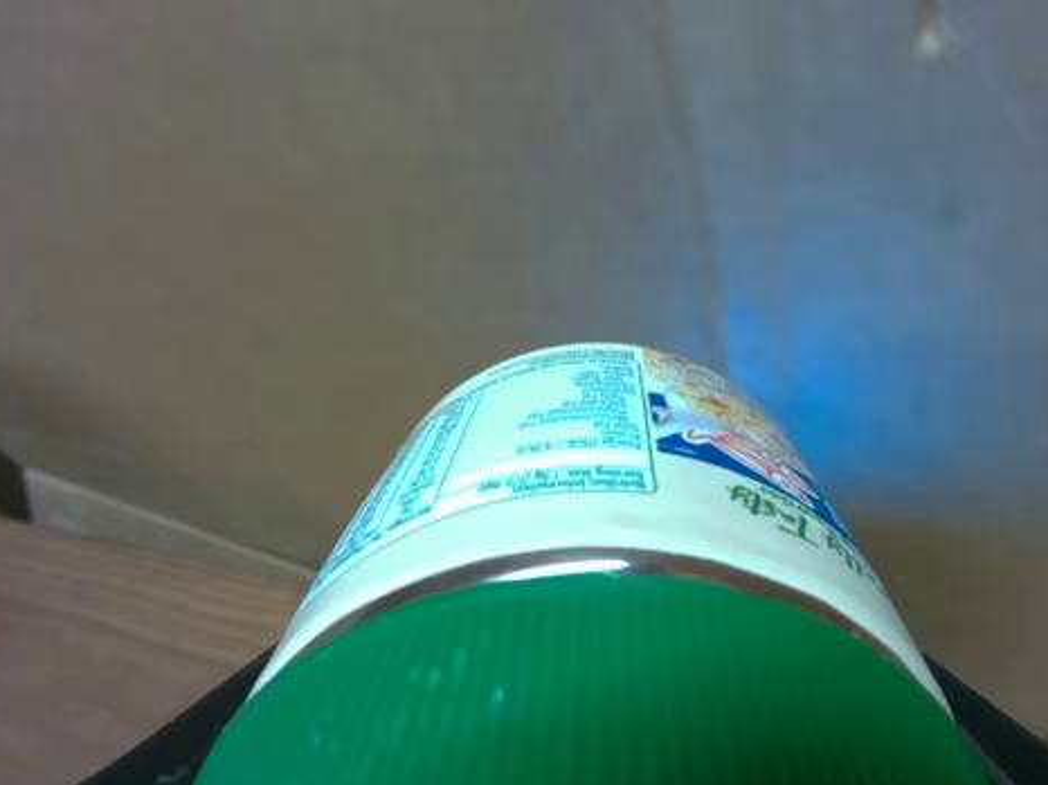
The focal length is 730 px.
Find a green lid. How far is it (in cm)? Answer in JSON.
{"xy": [588, 689], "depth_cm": 5.3}
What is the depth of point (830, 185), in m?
0.14
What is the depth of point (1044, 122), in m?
0.12
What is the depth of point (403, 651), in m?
0.06
